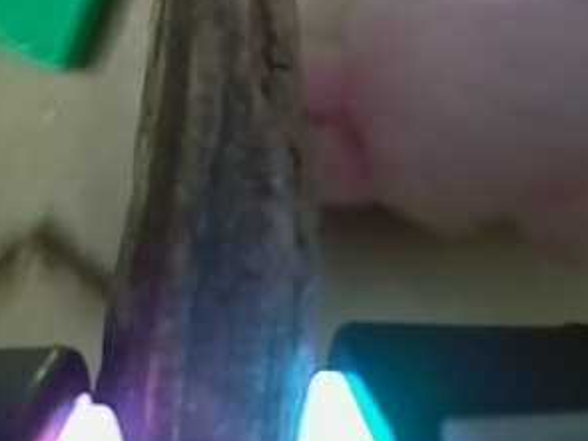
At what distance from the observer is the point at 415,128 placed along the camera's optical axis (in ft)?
0.302

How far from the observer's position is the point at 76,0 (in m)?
0.098

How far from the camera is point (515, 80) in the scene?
8.8 cm

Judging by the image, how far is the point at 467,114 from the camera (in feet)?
0.294

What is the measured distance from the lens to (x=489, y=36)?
0.088 m

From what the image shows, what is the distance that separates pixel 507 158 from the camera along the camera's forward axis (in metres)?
0.091

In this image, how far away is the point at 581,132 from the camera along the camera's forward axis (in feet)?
0.292

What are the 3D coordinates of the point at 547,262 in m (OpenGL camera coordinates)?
(0.046, -0.008, -0.127)

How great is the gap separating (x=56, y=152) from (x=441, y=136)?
0.068m

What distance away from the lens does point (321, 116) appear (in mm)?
103

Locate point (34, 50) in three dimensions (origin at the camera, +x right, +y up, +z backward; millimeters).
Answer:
(-41, 27, -99)

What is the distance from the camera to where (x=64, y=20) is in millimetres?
99

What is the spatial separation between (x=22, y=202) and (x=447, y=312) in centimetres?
8.1

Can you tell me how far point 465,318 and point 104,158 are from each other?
7.2 centimetres

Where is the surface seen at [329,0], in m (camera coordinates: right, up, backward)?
(0.007, 0.038, -0.115)
